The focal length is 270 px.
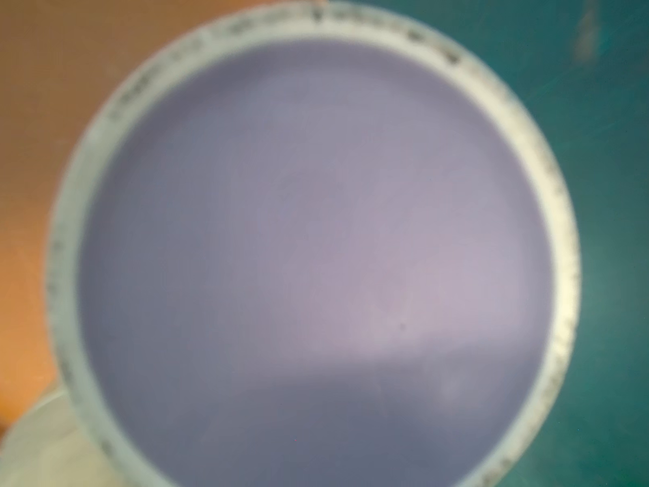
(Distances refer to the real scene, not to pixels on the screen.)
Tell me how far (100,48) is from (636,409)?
37.0cm

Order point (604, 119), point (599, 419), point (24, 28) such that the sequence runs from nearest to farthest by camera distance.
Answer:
point (24, 28), point (604, 119), point (599, 419)

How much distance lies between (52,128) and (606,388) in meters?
0.348

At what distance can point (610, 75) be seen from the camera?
0.496ft

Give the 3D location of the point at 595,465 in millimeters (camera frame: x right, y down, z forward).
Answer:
(195, 148, 177)

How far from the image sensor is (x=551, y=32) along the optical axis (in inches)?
5.80

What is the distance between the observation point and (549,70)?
0.149 meters

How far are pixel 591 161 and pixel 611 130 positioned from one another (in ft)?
0.058

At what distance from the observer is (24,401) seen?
0.482ft

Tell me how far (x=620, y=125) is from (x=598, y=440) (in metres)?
0.192

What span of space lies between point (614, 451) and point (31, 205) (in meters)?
0.385

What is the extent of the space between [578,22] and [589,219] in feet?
0.313

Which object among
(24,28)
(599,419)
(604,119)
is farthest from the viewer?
(599,419)

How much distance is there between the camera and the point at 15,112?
0.439 ft

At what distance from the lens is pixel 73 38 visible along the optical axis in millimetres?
132

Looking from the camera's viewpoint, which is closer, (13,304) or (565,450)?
(13,304)

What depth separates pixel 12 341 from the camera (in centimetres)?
14.3

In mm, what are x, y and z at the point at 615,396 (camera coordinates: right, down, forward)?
(198, 96, 172)

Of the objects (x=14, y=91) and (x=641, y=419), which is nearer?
(x=14, y=91)

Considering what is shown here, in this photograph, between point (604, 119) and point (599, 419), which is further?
point (599, 419)

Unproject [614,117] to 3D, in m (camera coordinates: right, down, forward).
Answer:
(0.159, -0.064, 0.153)

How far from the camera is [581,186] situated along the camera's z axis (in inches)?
6.13

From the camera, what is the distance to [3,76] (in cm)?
13.2
